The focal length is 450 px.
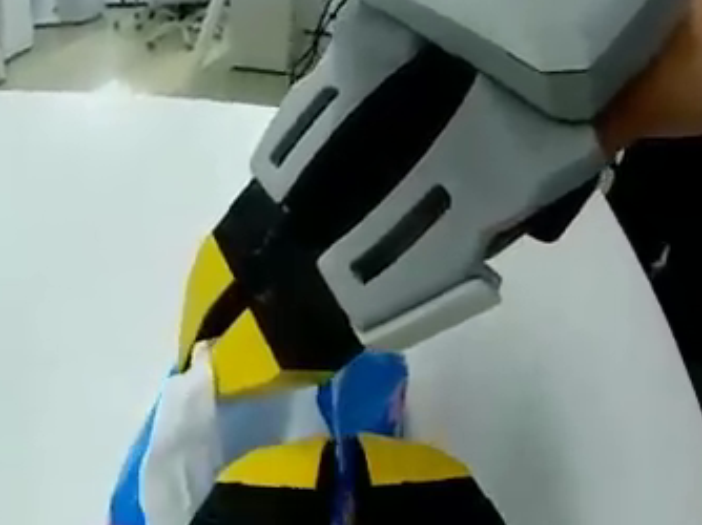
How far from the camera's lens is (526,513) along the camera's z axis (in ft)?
0.547

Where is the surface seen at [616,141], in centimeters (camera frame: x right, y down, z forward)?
(5.1, -2.3, 7.2)

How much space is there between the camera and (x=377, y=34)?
0.334ft

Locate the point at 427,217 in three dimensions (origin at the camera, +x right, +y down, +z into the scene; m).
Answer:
(0.015, -0.009, 0.087)

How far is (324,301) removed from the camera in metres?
0.100

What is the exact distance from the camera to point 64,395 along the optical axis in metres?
0.176

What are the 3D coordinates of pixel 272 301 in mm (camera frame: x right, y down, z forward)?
(-19, 9, 106)

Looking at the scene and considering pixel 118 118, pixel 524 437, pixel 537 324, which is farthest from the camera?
pixel 118 118

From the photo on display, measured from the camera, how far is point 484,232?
77 millimetres

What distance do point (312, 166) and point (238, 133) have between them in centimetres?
29.3

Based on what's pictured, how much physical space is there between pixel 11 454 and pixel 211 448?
0.450 feet

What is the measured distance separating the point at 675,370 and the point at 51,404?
36.6 centimetres

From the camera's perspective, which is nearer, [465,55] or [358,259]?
[465,55]

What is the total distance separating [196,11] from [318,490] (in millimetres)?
3697

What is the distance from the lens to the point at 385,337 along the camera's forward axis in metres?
0.090

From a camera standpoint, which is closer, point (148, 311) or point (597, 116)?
point (597, 116)

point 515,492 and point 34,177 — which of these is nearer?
point 515,492

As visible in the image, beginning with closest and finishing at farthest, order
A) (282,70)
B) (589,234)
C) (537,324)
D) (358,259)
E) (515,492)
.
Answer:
(358,259) → (515,492) → (537,324) → (589,234) → (282,70)

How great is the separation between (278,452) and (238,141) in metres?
0.314

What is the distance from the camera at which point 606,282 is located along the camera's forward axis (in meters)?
0.290

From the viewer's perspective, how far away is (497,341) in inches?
9.46

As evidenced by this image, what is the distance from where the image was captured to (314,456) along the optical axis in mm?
97

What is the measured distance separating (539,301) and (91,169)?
347 mm
